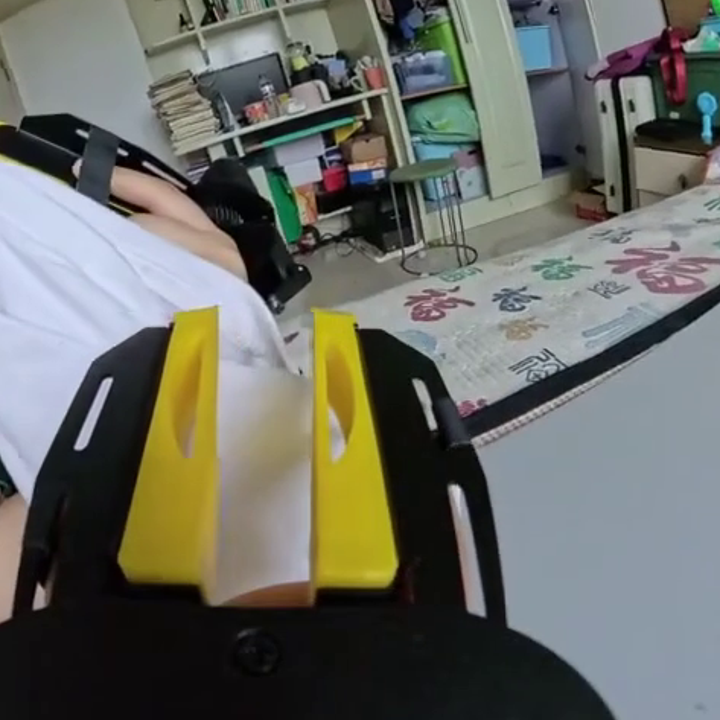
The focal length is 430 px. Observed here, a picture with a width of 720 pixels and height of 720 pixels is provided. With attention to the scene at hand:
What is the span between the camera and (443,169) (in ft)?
11.69

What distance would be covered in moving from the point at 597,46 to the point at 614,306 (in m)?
4.20

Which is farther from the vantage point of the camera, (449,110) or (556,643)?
(449,110)

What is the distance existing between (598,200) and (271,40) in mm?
3930

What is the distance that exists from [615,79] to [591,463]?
383.8 cm

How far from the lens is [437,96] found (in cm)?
406.3

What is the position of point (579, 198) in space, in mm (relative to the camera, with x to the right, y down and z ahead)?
(2453, -1659, 4312)

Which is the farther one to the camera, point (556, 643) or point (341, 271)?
point (341, 271)

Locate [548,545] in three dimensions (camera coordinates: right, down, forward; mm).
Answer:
(308, 290, 640)

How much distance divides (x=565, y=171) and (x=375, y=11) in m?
2.84

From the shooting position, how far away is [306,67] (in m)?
3.98

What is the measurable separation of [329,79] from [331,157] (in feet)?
2.90

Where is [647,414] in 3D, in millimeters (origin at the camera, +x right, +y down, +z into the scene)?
(585, 116, 795)

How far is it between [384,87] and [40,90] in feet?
13.25

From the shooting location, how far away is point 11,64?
10.641 feet

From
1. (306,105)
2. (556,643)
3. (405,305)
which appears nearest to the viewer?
(556,643)

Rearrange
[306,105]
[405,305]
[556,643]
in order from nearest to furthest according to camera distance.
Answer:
[556,643], [405,305], [306,105]

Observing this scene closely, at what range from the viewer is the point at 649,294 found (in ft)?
4.00

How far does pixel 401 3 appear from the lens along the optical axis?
3.47m

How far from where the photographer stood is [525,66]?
4.12 m

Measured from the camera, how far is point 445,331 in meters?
1.32

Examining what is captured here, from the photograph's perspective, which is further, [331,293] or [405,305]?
[331,293]

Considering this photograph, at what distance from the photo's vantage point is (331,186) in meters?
4.75
